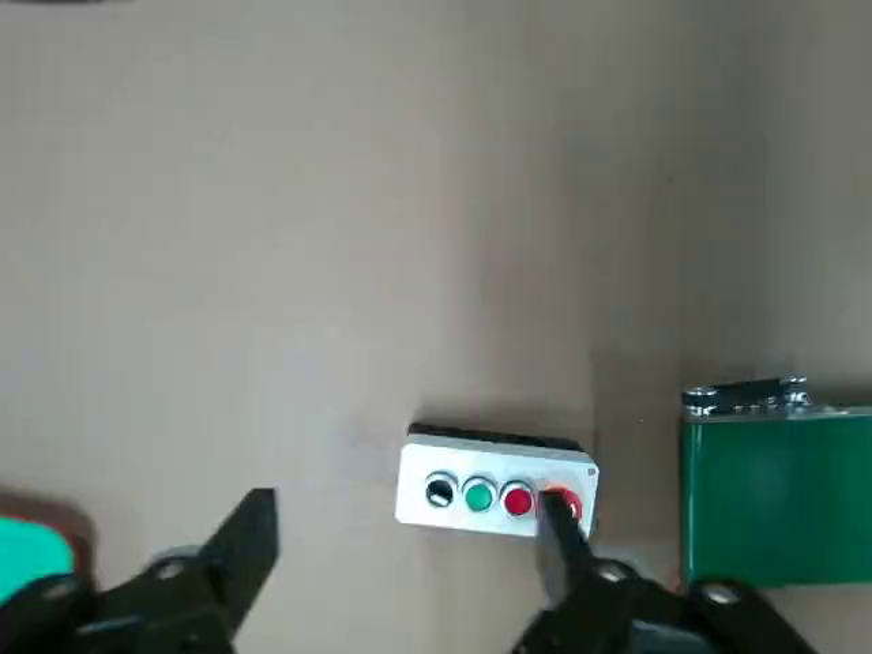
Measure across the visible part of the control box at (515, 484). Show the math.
True size ≈ 17.3 cm
Edges: (398, 472), (597, 493)
Size in pixels = √((597 - 398)² + (493 - 472)²) = 200 px
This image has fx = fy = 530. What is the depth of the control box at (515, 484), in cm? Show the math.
Depth = focal length × true size / size in pixels = 530 × 17.3 / 200 = 45.8 cm
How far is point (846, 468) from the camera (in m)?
0.456
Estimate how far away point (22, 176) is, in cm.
49.6
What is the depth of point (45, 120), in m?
0.491
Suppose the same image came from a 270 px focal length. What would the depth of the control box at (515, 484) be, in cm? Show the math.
Depth = focal length × true size / size in pixels = 270 × 17.3 / 200 = 23.4 cm
